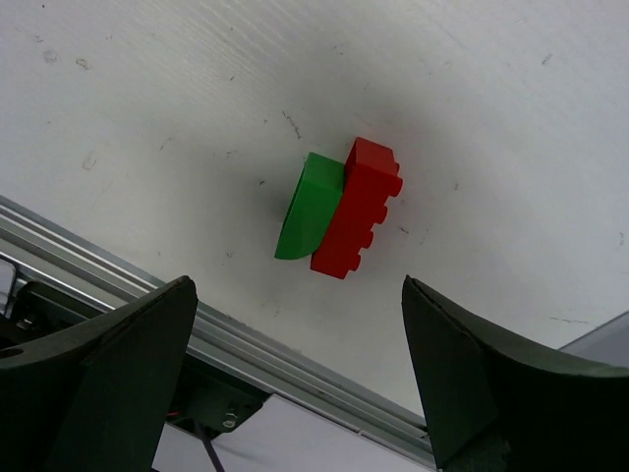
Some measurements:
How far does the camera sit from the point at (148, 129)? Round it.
0.19 metres.

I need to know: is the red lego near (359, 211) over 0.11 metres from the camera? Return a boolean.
True

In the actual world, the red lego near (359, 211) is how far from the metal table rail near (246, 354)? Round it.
That's roughly 0.18 metres.

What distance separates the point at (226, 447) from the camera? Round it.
Maybe 0.38 metres.

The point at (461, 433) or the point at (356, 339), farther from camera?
The point at (356, 339) is farther.

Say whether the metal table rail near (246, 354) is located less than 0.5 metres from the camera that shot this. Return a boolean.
True

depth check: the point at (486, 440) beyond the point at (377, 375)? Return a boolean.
False

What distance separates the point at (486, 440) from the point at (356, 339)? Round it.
Close to 0.20 metres.

